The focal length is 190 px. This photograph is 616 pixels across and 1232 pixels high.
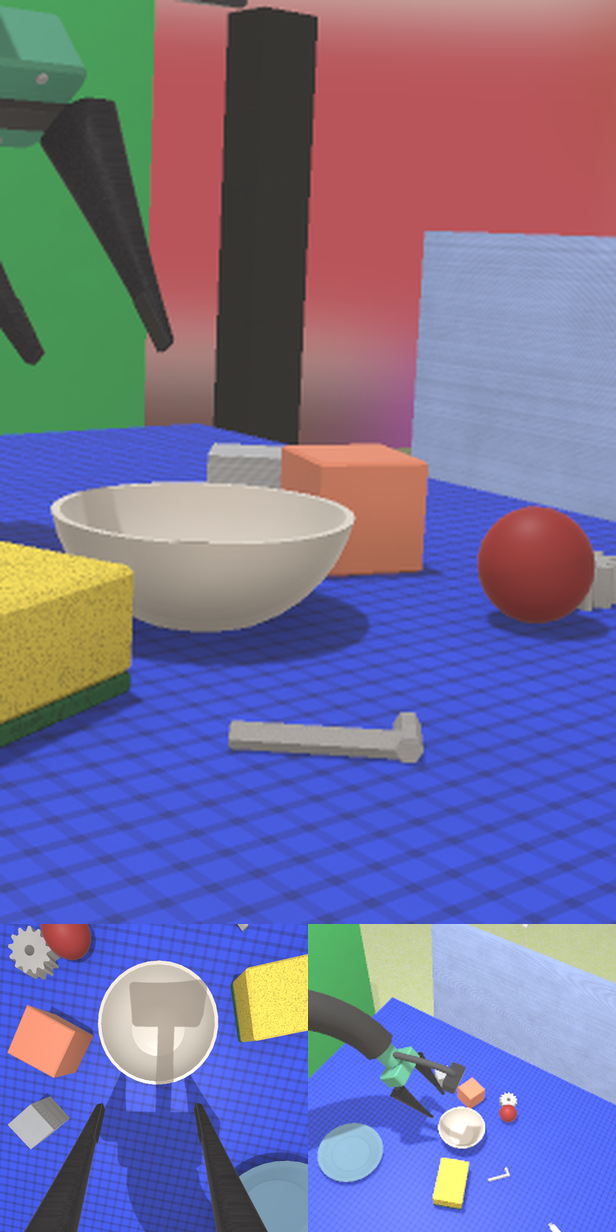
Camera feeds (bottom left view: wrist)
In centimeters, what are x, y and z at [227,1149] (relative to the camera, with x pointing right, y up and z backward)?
(8.7, -8.5, -22.4)

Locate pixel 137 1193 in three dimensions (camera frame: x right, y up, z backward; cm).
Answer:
(-2.0, -14.5, -23.7)

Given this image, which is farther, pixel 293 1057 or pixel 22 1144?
pixel 22 1144

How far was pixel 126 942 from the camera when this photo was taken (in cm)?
19.7

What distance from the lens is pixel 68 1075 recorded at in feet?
0.721

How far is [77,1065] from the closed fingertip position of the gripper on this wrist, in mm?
122

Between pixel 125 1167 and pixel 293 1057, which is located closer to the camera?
pixel 293 1057

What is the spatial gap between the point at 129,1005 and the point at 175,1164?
0.625 ft

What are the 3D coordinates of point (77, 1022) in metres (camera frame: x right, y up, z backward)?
(-0.085, 0.062, -0.210)

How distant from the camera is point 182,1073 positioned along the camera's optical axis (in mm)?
179

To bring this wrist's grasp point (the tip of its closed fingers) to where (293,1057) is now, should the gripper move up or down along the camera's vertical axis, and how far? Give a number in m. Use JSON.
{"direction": "up", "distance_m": 0.042}

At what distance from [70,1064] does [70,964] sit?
0.108 m

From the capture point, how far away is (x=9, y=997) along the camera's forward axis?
0.210 metres

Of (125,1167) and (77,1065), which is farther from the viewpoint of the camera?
(125,1167)

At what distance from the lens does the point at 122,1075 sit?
0.217 metres

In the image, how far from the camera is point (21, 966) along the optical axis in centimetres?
19.0

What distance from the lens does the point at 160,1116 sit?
22.1 cm

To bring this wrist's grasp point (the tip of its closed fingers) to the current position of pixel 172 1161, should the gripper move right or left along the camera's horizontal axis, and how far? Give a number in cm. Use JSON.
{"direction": "right", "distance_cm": 2.6}

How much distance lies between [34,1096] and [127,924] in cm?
21.7

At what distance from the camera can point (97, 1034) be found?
0.211 meters

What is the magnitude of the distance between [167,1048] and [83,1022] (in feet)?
0.325

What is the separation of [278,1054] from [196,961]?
13.3cm

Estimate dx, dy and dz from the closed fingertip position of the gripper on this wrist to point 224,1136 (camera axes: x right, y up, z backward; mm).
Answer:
(86, -50, -93)

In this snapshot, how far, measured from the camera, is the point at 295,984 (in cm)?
16.0

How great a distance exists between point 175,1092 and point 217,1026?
0.086m
